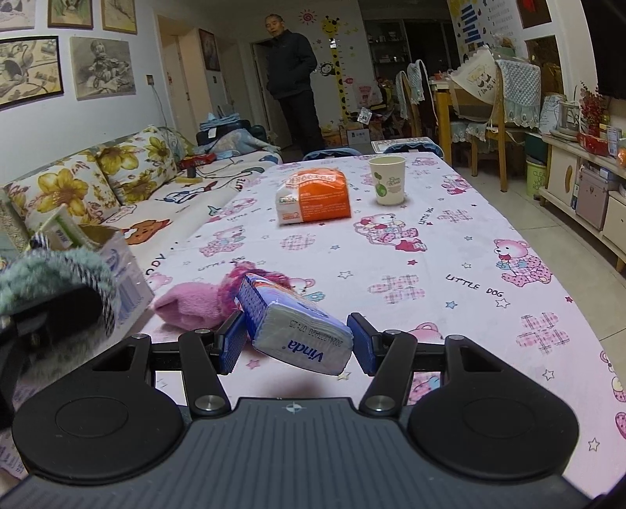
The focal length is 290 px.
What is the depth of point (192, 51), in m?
2.33
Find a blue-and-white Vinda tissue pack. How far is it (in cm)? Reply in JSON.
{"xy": [297, 329], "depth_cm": 10.6}
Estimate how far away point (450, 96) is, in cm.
156.8
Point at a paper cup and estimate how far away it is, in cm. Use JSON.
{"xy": [387, 180], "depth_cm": 43.7}
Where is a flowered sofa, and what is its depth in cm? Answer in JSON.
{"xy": [98, 184], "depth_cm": 100.8}
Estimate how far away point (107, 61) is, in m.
1.23
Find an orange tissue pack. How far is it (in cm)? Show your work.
Pixel: (313, 196)
Edge pixels: (275, 199), (348, 191)
Size in pixels = √((348 - 275)² + (199 - 191)²) = 73 px
Actual size ≈ 11.0 cm
Distance from the camera = focal length × actual size / size in pixels = 290 × 11.0 / 73 = 43.7 cm
